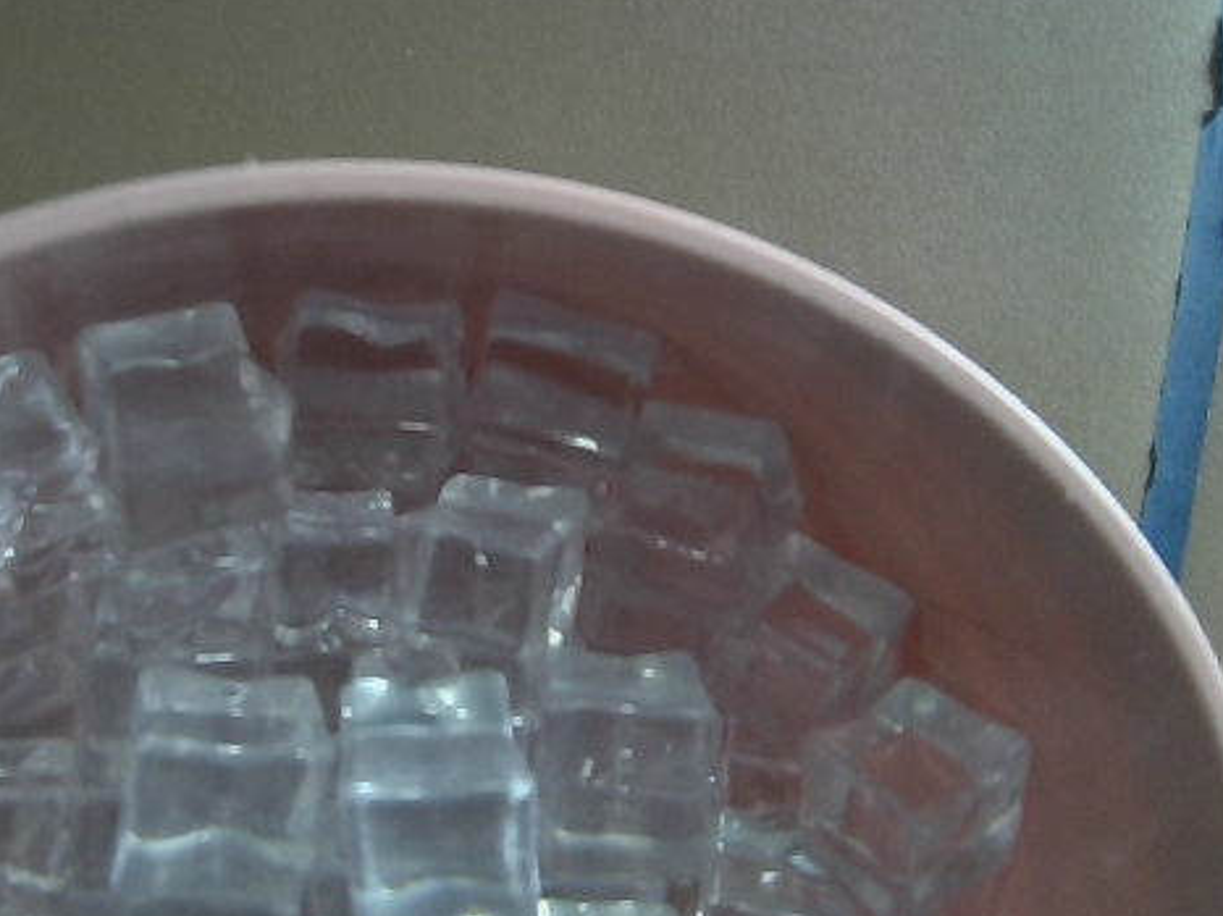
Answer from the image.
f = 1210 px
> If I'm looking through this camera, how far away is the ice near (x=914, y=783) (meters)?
0.165 meters
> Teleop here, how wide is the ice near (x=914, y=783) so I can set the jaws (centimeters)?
3.1 centimeters
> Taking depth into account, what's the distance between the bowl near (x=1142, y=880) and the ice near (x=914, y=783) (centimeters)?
2.9 centimeters
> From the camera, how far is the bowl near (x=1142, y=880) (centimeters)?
14.3 centimeters
